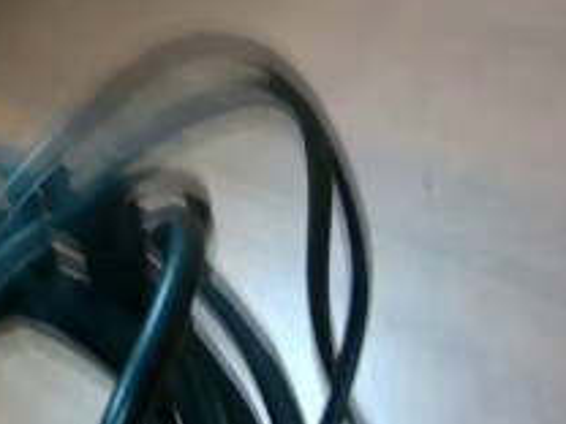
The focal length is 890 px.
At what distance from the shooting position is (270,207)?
485 millimetres

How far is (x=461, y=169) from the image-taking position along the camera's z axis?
462mm

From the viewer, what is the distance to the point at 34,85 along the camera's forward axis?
646 millimetres

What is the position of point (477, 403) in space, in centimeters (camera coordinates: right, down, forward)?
(7.4, 7.7, 37.9)

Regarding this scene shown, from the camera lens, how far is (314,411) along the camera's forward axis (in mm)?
395

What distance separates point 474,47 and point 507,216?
12.4 centimetres

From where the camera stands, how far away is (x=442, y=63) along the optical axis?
0.518 m

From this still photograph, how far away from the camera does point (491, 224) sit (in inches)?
17.17

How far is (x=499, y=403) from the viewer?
0.377 metres

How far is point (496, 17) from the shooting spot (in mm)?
530

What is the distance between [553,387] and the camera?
376mm

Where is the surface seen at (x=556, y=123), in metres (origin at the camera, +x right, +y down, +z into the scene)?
(0.128, -0.043, 0.464)

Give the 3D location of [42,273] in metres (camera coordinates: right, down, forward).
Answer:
(-0.028, 0.007, 0.100)
